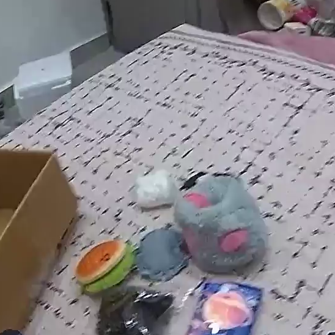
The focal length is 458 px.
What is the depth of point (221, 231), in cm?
38.3
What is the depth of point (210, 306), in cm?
37.5
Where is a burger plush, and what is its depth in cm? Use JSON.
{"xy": [106, 266], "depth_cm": 41.5}
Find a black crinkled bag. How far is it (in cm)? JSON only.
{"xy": [132, 325], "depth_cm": 36.2}
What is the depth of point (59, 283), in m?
0.454
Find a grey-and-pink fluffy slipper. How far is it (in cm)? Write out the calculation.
Pixel: (220, 227)
Endpoints: (183, 240), (257, 205)
Span in pixels = sqrt((257 - 183)^2 + (240 - 205)^2) = 82 px
Actual span ≈ 7.2 cm
Distance = focal length * actual span / span in pixels = 458 * 7.2 / 82 = 40.2 cm
